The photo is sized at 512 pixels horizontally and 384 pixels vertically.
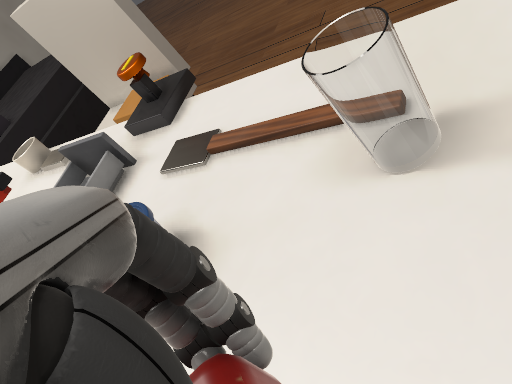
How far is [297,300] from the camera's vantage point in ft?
1.234

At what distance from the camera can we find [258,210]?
47.7 cm

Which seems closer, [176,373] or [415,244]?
[176,373]

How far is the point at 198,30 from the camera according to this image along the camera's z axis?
358.4cm

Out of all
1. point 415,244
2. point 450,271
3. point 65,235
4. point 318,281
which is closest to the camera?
point 65,235

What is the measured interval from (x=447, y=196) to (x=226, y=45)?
9.444 feet

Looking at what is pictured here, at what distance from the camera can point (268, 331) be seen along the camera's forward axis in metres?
0.375

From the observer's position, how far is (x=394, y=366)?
0.297m

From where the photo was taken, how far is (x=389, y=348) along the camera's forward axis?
30.6 centimetres

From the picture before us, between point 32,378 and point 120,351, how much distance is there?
1.4cm

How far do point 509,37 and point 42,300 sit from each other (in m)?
0.452

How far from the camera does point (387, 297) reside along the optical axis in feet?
1.082

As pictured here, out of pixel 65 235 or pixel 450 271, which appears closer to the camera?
pixel 65 235

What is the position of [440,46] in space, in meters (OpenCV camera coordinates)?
(0.183, -0.144, 0.463)

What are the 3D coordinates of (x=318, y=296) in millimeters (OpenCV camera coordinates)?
(49, 82, 366)

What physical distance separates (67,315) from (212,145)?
520mm

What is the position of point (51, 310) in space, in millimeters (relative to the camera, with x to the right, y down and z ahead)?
(-34, 20, 79)

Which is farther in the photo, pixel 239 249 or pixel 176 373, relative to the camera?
pixel 239 249

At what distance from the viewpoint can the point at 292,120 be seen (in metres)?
0.518

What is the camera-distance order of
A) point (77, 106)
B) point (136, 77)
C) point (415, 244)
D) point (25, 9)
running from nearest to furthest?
point (415, 244), point (136, 77), point (25, 9), point (77, 106)

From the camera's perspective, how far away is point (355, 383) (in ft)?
1.003

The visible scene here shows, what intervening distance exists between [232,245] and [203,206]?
91 millimetres

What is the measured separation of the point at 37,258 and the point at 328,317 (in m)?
0.293
